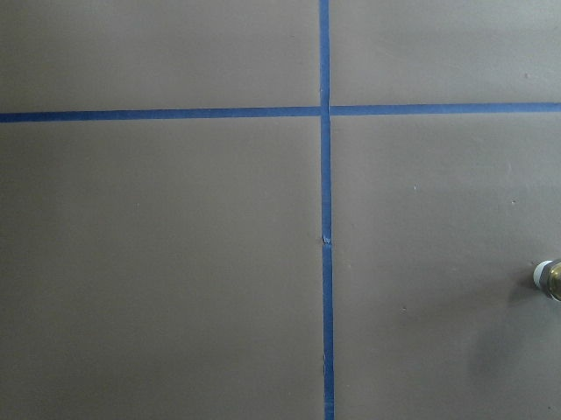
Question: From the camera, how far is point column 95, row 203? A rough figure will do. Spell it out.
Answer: Four hundred twenty-four millimetres

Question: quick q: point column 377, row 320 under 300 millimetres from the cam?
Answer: Nope

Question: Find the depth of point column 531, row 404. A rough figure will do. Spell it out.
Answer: Four hundred eight millimetres

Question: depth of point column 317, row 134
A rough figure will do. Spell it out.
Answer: Four hundred nineteen millimetres

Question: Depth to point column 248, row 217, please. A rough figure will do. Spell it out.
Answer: Four hundred twenty millimetres

